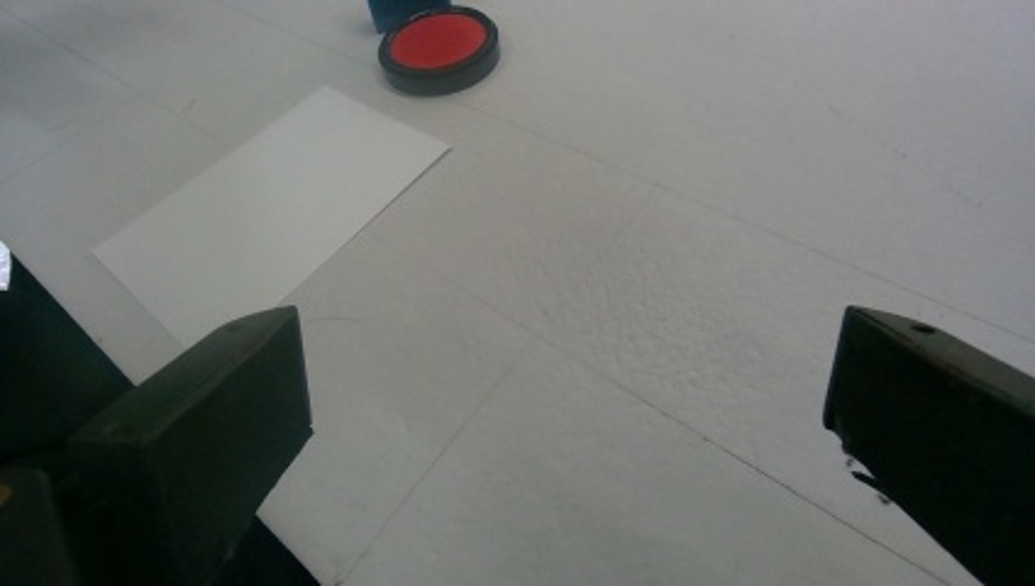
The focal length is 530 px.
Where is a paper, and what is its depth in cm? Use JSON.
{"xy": [228, 245], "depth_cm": 24.7}
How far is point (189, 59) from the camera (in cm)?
34.0
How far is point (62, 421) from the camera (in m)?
0.200
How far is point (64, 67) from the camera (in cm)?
34.9
